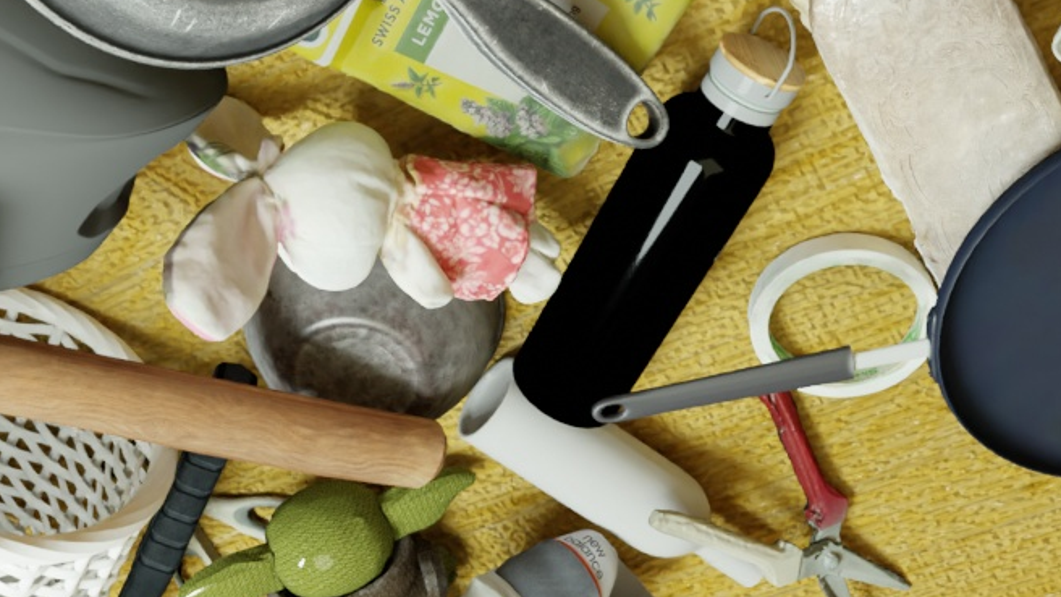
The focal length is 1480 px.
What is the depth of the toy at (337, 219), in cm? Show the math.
Edge pixels: (191, 221), (555, 292)
Actual size parallel to the image plane ≈ 17.6 cm
Apparent size = √((555 − 191)² + (292 − 221)²) = 371 px
Distance = focal length × actual size ÷ apparent size = 1480 × 17.6 ÷ 371 = 70.2 cm
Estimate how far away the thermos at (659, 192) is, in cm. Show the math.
Edge pixels: (792, 22), (540, 412)
Actual size parallel to the image plane ≈ 22.5 cm
Apparent size = √((792 − 540)² + (412 − 22)²) = 464 px
Distance = focal length × actual size ÷ apparent size = 1480 × 22.5 ÷ 464 = 71.8 cm
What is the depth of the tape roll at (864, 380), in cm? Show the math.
Edge pixels: (748, 303), (935, 303)
Actual size parallel to the image plane ≈ 9.6 cm
Apparent size = 935 − 748 = 187 px
Distance = focal length × actual size ÷ apparent size = 1480 × 9.6 ÷ 187 = 76.0 cm
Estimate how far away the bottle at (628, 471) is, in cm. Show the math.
Edge pixels: (471, 390), (761, 578)
Actual size parallel to the image plane ≈ 19.3 cm
Apparent size = √((761 − 471)² + (578 − 390)²) = 346 px
Distance = focal length × actual size ÷ apparent size = 1480 × 19.3 ÷ 346 = 82.6 cm
